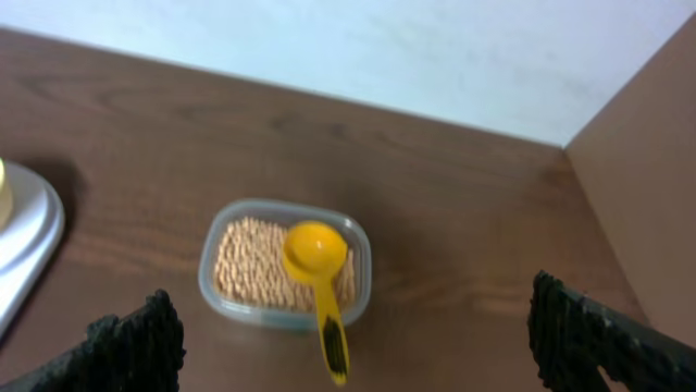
the bowl at pixel (x=281, y=212) left/right of gripper:
Left
jaw tip to the yellow scoop at pixel (x=315, y=248) distance:
27.6 centimetres
distance camera to the bowl at pixel (x=281, y=212):
36.9 centimetres
